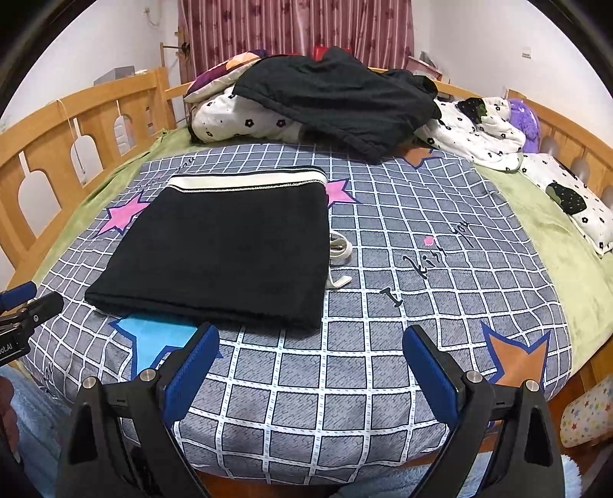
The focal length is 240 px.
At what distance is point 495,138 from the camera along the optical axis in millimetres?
704

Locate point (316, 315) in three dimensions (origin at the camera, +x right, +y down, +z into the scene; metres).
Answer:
(0.005, 0.052, 0.221)

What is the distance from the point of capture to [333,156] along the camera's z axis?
54.7cm

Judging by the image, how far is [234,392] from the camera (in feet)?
0.605

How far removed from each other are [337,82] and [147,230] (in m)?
0.565

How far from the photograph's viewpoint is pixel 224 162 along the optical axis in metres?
0.554

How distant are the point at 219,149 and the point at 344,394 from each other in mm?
661

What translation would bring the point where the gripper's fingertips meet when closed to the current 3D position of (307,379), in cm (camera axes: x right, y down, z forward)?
(-0.5, 7.1, 6.6)

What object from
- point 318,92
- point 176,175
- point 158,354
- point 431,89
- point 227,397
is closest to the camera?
point 227,397

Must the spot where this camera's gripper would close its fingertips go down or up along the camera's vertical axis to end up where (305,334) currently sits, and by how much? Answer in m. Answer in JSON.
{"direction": "down", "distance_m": 0.038}

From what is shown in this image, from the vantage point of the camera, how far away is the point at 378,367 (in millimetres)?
202

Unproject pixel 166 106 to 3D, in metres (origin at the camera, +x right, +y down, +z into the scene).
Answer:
(-0.736, -0.787, 0.841)

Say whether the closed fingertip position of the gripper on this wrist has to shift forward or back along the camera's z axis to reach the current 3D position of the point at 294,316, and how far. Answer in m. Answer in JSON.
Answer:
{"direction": "forward", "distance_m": 0.084}

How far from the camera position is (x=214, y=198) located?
0.335 meters

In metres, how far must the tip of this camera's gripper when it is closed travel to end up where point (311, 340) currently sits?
0.106

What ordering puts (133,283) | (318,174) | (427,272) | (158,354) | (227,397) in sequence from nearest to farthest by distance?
(227,397) < (158,354) < (133,283) < (427,272) < (318,174)

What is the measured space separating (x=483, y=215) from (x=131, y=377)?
0.629 metres

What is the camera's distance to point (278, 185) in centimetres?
32.6

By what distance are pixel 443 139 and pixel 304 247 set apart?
2.286 feet

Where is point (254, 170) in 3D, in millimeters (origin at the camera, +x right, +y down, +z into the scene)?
(-133, -212, 514)

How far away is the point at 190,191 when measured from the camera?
35.5 cm

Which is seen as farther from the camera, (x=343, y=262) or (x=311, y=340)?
(x=343, y=262)

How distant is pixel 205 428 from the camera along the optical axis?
0.156 meters

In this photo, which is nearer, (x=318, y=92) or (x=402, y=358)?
(x=402, y=358)

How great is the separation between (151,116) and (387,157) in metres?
1.145

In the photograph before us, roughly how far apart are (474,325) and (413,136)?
700mm

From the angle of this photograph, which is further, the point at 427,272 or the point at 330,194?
the point at 330,194
